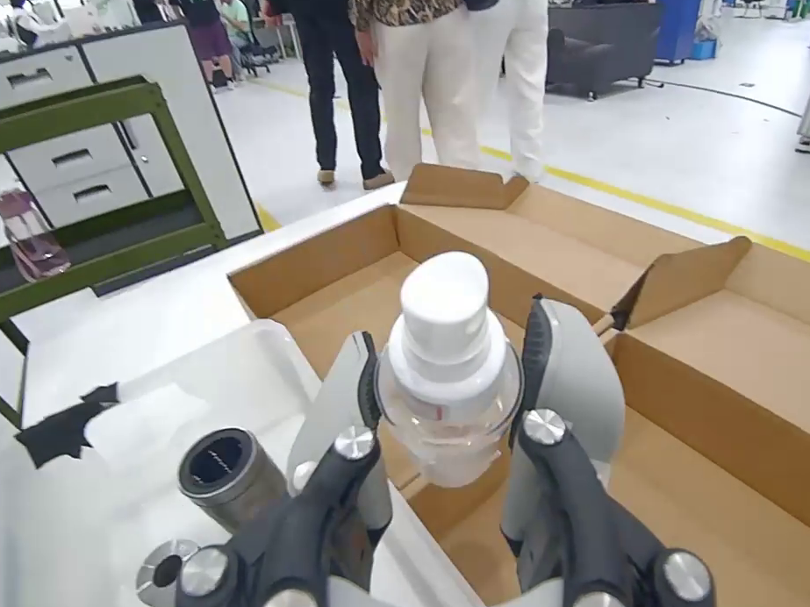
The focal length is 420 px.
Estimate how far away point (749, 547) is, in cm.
25.3
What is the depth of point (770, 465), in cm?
26.2
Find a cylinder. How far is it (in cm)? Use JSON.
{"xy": [215, 462], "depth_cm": 27.9}
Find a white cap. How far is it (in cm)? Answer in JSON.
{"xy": [445, 353], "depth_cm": 8.7}
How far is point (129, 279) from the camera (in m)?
1.758
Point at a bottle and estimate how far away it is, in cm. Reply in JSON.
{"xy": [39, 256], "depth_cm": 97.5}
